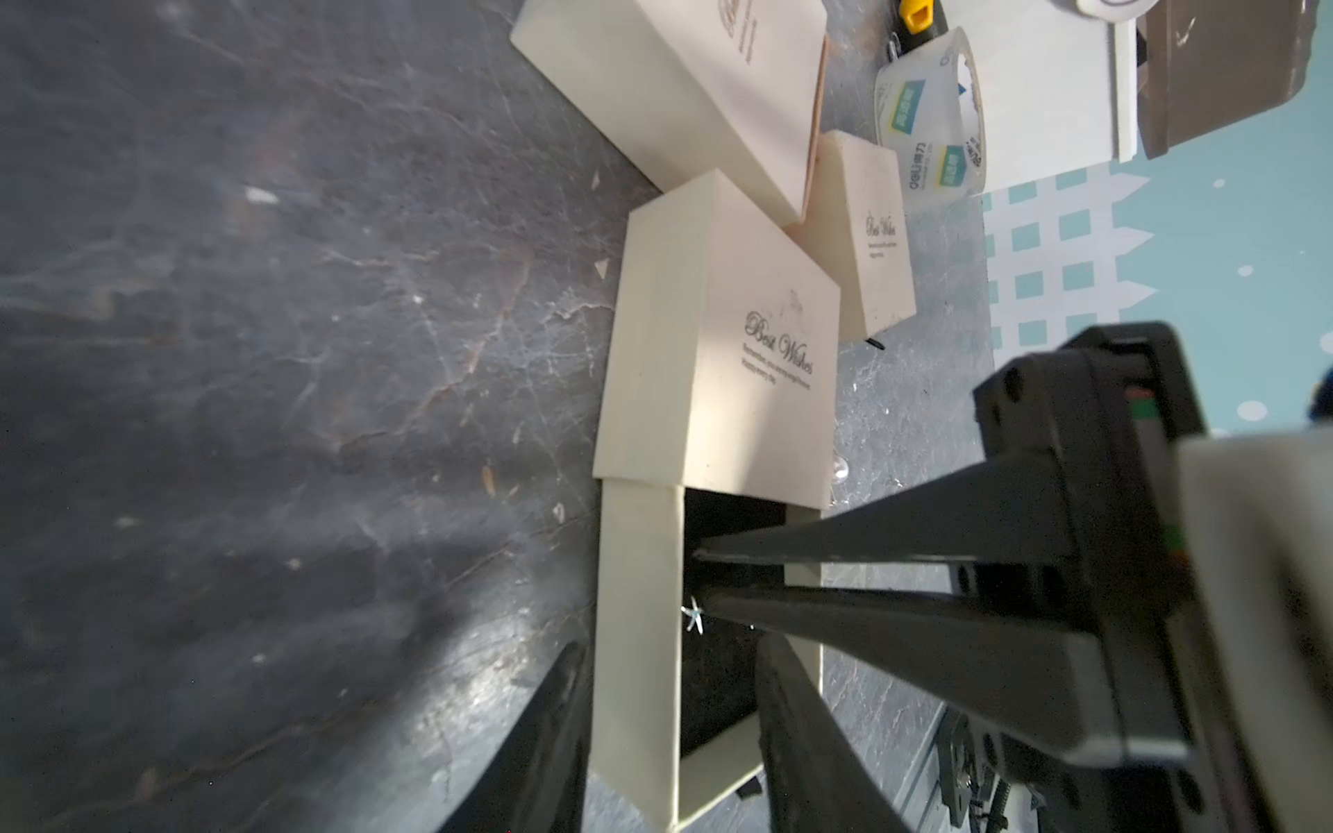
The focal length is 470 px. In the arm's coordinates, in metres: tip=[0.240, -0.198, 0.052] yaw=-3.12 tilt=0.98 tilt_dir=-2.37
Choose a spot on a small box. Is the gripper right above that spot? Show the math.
Small box: pixel (854, 230)
Spot straight below the gripper: (559, 624)
Offset right in the picture ≈ 0.109 m
Offset up in the picture ≈ 0.128 m
Picture right, in the arm's axes = (cos(yaw), sin(yaw)) = (cos(-3.12), sin(-3.12)) = (-1.000, -0.022)
Picture up, in the arm's axes = (-sin(yaw), cos(yaw)) = (0.022, -1.000)
Move = offset right · picture right + offset up · picture up = 0.109 · (-1.000, -0.022) + 0.128 · (0.022, -1.000) = (-0.106, -0.130) m
Goal = tip + move = (0.240, -0.198) + (-0.106, -0.130) = (0.134, -0.328) m
Distance to move = √((-0.106)² + (-0.130)²) = 0.168 m
Lined up (within 0.02 m)? 0.168 ≥ 0.02, so no
